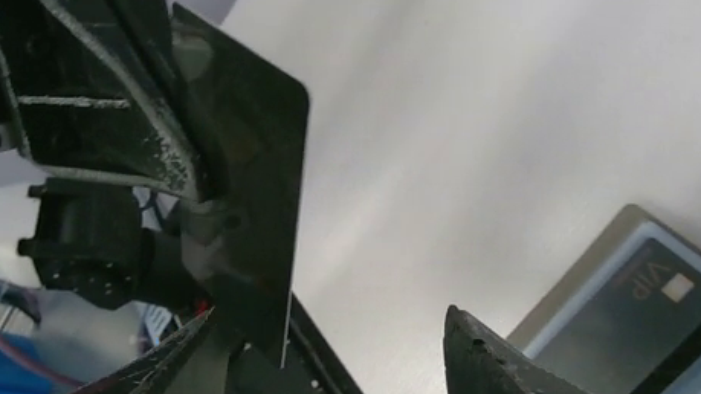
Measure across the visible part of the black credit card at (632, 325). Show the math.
True size ~ 5.2 cm
Opposite edges: (597, 292), (682, 374)
Size in pixels = sqrt((682 - 597)**2 + (374 - 292)**2) = 118 px
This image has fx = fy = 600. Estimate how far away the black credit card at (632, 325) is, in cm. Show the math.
Depth = focal length * true size / size in pixels = 600 * 5.2 / 118 = 26.4 cm
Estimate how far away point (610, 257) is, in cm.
29.7
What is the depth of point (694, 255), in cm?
26.9
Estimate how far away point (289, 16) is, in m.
0.579
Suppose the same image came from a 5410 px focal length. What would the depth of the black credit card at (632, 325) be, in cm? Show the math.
Depth = focal length * true size / size in pixels = 5410 * 5.2 / 118 = 238.4 cm
